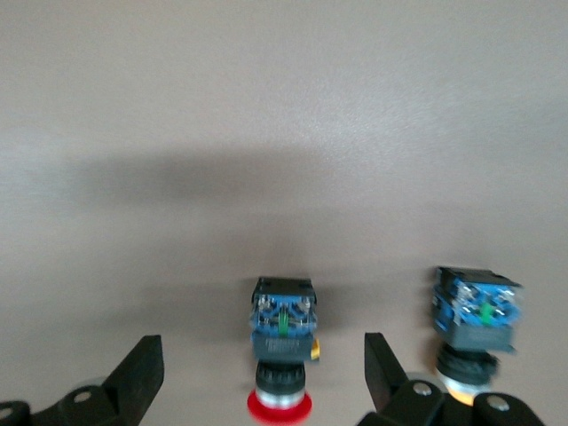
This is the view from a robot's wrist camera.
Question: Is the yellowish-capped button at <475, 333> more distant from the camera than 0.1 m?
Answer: yep

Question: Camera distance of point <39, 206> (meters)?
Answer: 0.20 m

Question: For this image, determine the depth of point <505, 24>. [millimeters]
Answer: 182 mm

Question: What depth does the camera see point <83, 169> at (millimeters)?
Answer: 198 mm

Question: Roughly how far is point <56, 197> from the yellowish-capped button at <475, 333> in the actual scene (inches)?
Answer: 10 in

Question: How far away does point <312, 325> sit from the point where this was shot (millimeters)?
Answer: 181 mm

